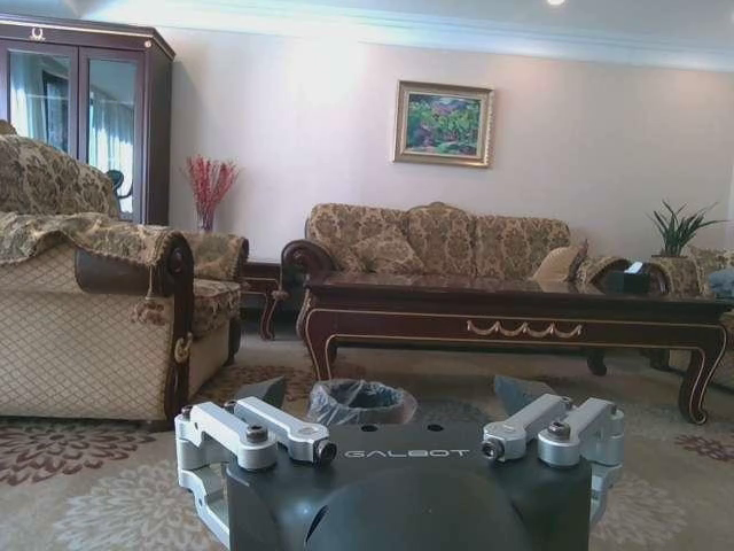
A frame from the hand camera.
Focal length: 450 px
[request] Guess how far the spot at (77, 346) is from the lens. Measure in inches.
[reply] roughly 56in
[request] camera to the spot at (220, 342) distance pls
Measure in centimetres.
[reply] roughly 207cm
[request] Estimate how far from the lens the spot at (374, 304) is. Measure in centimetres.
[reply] roughly 168cm
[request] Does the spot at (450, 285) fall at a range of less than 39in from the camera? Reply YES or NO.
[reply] NO
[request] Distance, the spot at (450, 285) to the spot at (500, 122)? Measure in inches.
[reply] roughly 100in
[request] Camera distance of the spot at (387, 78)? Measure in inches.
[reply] roughly 144in
